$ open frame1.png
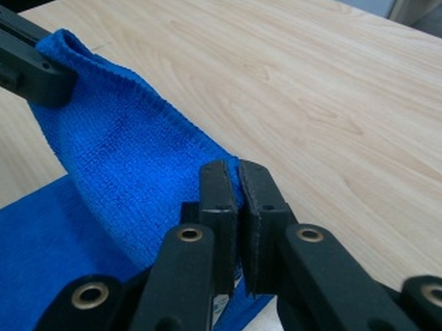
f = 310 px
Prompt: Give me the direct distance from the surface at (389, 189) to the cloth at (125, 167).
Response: 188 millimeters.

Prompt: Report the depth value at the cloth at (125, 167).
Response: 113 millimeters.

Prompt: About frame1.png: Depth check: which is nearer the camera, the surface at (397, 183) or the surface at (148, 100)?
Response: The surface at (148, 100).

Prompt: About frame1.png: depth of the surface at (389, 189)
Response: 220 millimeters.

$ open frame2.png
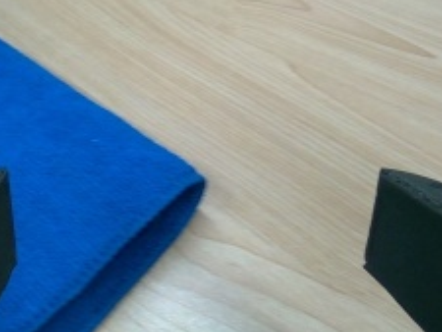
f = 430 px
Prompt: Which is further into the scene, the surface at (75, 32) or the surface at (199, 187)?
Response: The surface at (75, 32).

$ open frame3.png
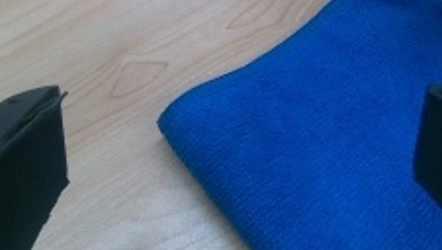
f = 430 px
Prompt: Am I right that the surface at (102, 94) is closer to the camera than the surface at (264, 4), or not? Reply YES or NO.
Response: YES.

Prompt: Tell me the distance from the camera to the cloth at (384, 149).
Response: 186 millimeters.

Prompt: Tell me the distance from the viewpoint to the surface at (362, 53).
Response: 199 millimeters.

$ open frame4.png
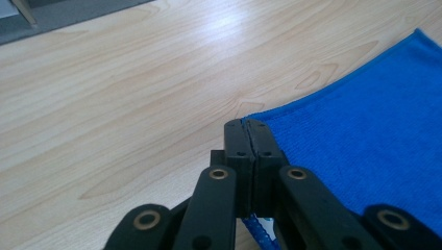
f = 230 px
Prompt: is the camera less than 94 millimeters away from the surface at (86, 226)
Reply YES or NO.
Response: NO.

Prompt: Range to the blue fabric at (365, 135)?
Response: 189 millimeters.

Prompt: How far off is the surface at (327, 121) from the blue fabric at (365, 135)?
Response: 32 millimeters.

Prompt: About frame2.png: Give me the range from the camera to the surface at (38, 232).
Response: 144 millimeters.

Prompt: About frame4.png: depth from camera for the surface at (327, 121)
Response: 194 millimeters.

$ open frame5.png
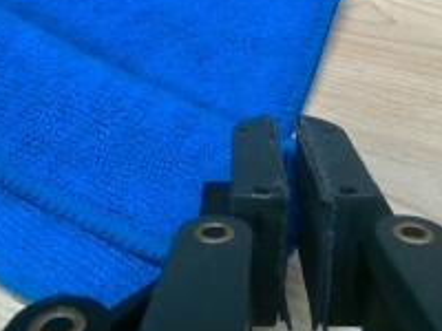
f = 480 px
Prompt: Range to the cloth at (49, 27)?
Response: 176 millimeters.

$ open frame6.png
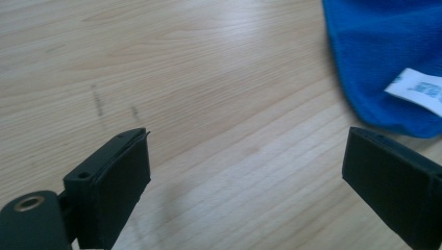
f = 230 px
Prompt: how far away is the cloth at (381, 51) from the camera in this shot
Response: 156 millimeters.

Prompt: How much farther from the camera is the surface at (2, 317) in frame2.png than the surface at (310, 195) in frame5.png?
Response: 41 millimeters.

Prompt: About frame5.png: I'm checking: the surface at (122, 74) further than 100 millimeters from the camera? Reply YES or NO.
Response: YES.

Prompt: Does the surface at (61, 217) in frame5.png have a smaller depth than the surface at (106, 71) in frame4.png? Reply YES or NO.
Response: YES.

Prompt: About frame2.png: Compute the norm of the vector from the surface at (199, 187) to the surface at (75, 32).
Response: 141 millimeters.

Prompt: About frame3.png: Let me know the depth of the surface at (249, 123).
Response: 172 millimeters.

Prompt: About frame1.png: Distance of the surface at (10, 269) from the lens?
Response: 175 millimeters.

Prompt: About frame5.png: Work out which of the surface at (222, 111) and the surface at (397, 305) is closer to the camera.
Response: The surface at (397, 305).

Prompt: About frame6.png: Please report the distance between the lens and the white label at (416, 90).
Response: 135 millimeters.

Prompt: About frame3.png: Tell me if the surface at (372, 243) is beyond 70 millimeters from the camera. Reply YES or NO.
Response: YES.

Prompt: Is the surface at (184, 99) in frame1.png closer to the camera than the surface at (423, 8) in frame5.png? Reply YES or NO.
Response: NO.

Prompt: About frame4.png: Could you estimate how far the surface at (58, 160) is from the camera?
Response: 164 millimeters.

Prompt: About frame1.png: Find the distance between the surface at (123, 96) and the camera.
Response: 124 millimeters.

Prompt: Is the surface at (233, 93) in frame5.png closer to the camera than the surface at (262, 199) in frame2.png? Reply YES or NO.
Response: YES.

